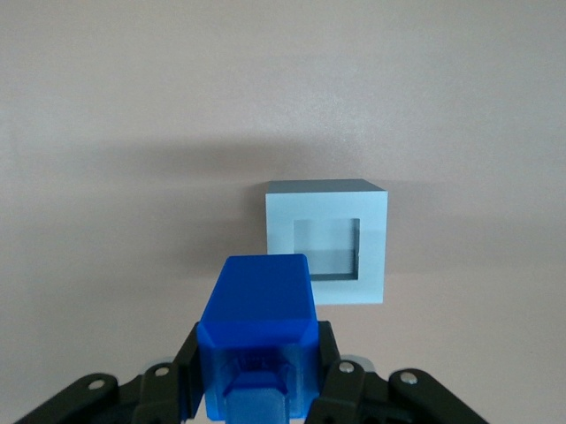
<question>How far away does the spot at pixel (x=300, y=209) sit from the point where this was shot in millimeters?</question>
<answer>257</answer>
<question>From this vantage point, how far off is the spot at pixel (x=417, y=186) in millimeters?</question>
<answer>335</answer>
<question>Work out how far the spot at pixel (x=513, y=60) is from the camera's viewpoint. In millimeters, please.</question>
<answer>313</answer>
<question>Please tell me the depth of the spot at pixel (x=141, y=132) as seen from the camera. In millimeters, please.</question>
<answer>320</answer>
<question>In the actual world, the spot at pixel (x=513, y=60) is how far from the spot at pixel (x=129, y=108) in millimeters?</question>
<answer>359</answer>
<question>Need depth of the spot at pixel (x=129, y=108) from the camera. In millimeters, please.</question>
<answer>316</answer>
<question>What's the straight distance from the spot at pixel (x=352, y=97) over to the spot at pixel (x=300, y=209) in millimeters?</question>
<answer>131</answer>
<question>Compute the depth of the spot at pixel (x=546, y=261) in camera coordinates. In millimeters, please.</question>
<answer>352</answer>
